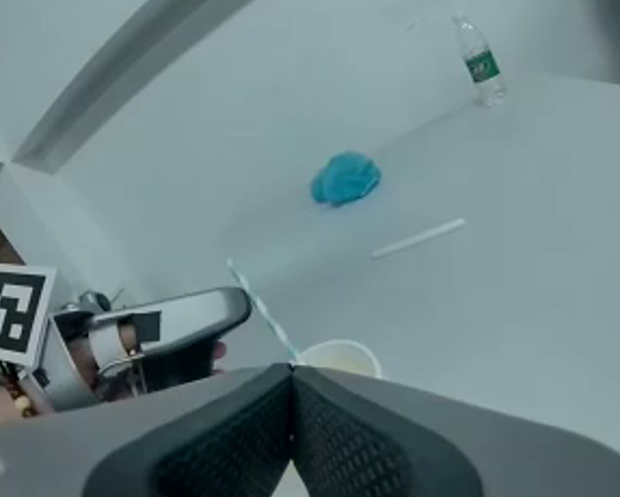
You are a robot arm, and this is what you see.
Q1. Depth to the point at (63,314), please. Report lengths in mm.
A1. 173

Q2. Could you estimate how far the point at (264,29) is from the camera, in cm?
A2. 87.4

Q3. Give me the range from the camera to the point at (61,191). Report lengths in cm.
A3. 129.6

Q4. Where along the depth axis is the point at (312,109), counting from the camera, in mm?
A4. 982

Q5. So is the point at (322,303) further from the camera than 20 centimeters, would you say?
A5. yes

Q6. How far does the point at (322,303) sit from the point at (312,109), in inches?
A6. 29.9

